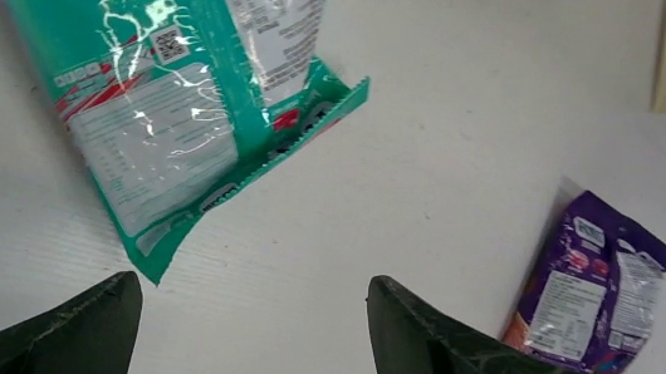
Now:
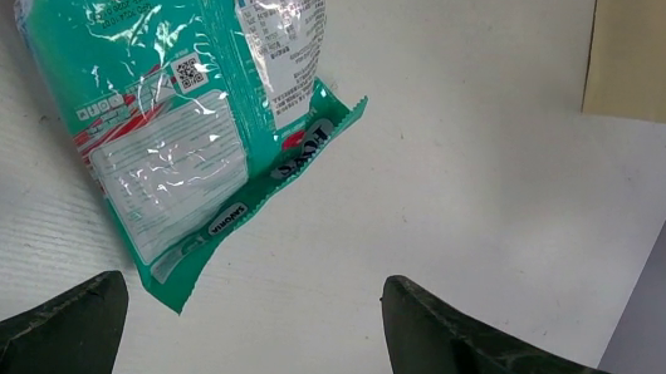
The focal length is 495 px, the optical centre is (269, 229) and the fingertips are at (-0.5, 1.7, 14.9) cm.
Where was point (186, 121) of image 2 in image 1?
[166, 92]
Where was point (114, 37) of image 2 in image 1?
[90, 6]
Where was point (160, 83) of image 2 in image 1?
[138, 53]
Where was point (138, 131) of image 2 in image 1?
[116, 100]
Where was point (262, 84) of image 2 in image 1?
[248, 59]
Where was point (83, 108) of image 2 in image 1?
[60, 75]
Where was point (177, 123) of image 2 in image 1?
[157, 94]
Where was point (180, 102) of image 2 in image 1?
[159, 73]
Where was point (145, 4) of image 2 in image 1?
out of view
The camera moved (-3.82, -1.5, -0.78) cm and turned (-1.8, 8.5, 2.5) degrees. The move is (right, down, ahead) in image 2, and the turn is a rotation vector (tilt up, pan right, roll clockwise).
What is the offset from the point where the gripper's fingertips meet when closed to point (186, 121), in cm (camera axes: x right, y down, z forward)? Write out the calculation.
Same point in image 1: (166, 92)
Lens distortion: small
With the camera's turn undone = (166, 92) rotated by (1.8, -8.5, -2.5) degrees = (78, 75)
Parallax in x = 78 − 186 = -108 px
Pixels from centre = 78 − 269 = -191 px
Depth = (focal length × move right − pixels from centre × move ahead) ÷ parallax = (495 × (-3.82) − (-191) × (-0.78)) ÷ (-108) = (-1890.9 − 148.98) ÷ (-108) = -2039.88 ÷ (-108) = 18.9 cm
Right of the camera = (x − centre x) × depth ÷ focal length = (186 − 269) × 18.9 ÷ 495 = -3.2 cm
Down from the camera = (y − centre y) × depth ÷ focal length = (121 − 229) × 18.9 ÷ 495 = -4.1 cm
Offset = (right, down, depth) − fingertips = (-3.2, -4.1, 18.9) − (-0.5, 1.7, 14.9) = (-2.7, -5.8, 4.0) cm
Would closing now pinch that exact spot? no
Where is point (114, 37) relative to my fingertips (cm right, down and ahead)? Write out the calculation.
Same point in image 1: (90, 6)
Lens distortion: small
With the camera's turn undone = (90, 6) rotated by (1.8, -8.5, -2.5) degrees = (-13, -19)
Parallax in x = -13 − 114 = -127 px
Pixels from centre = -13 − 269 = -282 px
Depth = (focal length × move right − pixels from centre × move ahead) ÷ parallax = (495 × (-3.82) − (-282) × (-0.78)) ÷ (-127) = (-1890.9 − 219.96) ÷ (-127) = -2110.86 ÷ (-127) = 16.6 cm
Right of the camera = (x − centre x) × depth ÷ focal length = (114 − 269) × 16.6 ÷ 495 = -5.2 cm
Down from the camera = (y − centre y) × depth ÷ focal length = (37 − 229) × 16.6 ÷ 495 = -6.4 cm
Offset = (right, down, depth) − fingertips = (-5.2, -6.4, 16.6) − (-0.5, 1.7, 14.9) = (-4.7, -8.1, 1.7) cm
Would closing now pinch that exact spot? no
